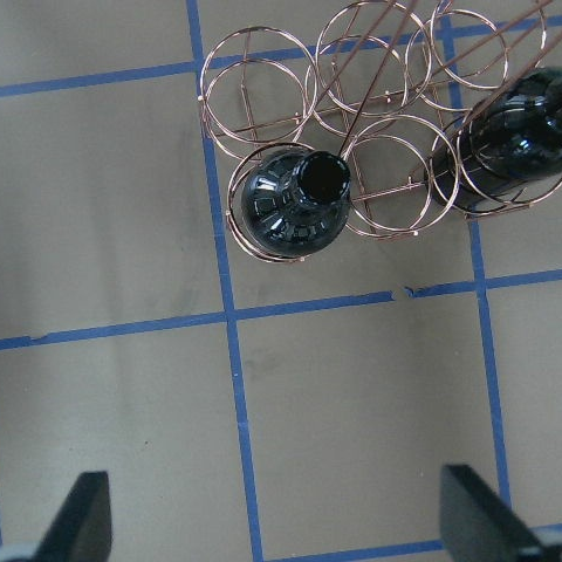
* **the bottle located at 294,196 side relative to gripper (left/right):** right
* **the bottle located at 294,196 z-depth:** 27.2 centimeters
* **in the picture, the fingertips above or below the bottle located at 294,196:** below
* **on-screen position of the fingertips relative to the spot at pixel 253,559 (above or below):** above
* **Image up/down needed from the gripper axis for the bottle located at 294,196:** up
